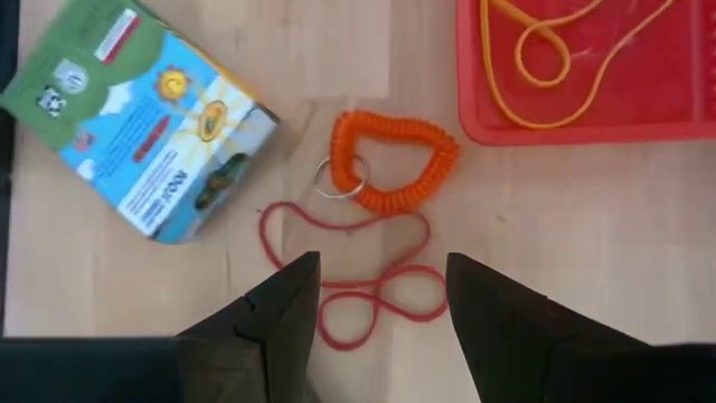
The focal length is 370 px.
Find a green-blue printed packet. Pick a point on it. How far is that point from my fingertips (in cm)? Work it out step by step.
Where the fingertips would meet: pixel (389, 266), depth ≈ 10.9 cm
Green-blue printed packet: pixel (140, 124), depth ≈ 14.9 cm
Ahead = object depth − fingertip depth = 14.9 − 10.9 = 4.0 cm
Right of the fingertips ≈ -9.9 cm
Down from the fingertips ≈ -5.1 cm
Total distance = √(ahead² + right² + down²) = √(4.0² + (-9.9)² + (-5.1)²) = 11.8 cm
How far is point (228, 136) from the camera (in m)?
0.144
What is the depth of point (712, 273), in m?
0.143
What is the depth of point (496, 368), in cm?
7.6
